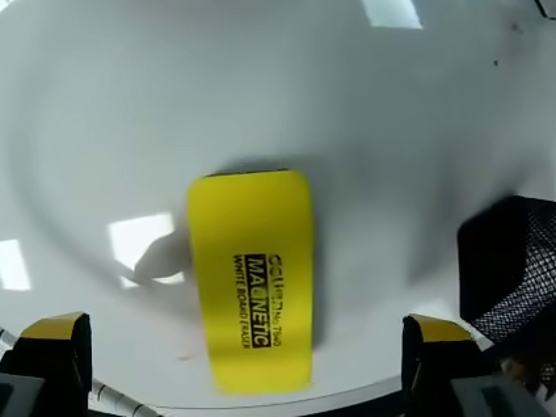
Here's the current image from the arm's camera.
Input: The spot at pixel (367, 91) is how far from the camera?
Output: 5.1 in
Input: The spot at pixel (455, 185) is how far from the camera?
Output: 5.5 in
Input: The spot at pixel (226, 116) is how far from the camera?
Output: 5.0 in
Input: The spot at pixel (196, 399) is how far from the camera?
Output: 5.8 in
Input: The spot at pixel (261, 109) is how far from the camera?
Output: 5.0 in
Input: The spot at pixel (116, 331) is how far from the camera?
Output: 5.4 in
